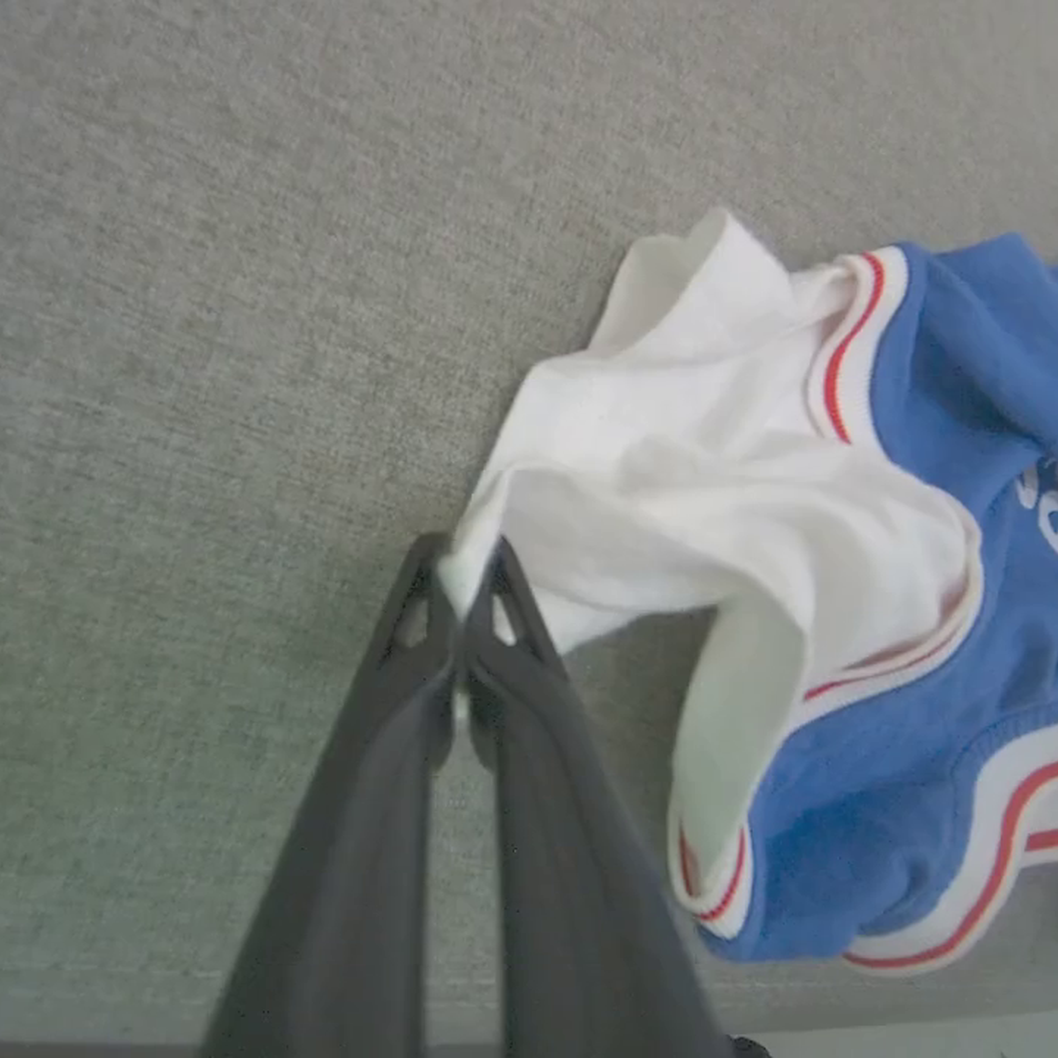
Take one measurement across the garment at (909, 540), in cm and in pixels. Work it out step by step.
Real size: about 15.9 cm
Edges: (907, 244), (914, 971)
Size in the image = sqrt((914 - 907)^2 + (971 - 244)^2) = 727 px
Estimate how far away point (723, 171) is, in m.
0.15
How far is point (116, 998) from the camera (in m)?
0.11
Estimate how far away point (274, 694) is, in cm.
11.4
